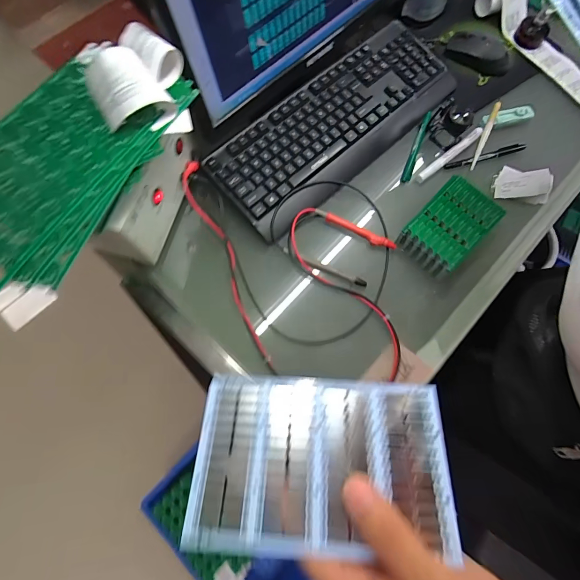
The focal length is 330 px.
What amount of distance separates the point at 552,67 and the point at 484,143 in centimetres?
22.8

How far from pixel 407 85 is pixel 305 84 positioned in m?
0.17

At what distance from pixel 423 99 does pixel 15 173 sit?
1.889 feet

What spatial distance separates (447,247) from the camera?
464 millimetres

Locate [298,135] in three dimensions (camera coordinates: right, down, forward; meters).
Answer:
(0.013, -0.233, 0.506)

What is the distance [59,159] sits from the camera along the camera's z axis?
0.34m

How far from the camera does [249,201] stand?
484 mm

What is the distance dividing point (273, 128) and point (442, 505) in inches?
19.75

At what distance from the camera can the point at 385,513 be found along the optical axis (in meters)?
0.17

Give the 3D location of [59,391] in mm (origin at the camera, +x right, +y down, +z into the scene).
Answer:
(-402, 177, 583)

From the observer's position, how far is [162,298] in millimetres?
477

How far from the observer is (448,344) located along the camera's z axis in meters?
0.46

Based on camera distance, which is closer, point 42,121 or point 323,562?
point 323,562

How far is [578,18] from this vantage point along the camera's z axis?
0.31m

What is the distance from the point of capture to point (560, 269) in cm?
46.7

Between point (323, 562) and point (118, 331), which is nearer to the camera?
point (323, 562)

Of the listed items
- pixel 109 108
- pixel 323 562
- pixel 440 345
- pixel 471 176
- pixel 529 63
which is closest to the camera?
pixel 323 562

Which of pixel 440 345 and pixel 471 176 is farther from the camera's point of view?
pixel 471 176

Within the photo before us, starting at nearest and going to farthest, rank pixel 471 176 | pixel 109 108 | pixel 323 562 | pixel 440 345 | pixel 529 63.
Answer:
pixel 323 562 → pixel 109 108 → pixel 440 345 → pixel 471 176 → pixel 529 63

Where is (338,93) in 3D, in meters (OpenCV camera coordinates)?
(0.076, -0.306, 0.522)

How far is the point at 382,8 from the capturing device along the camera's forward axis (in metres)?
0.54

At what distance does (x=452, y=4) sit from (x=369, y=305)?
596 mm

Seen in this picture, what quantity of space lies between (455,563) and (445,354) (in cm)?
33.0
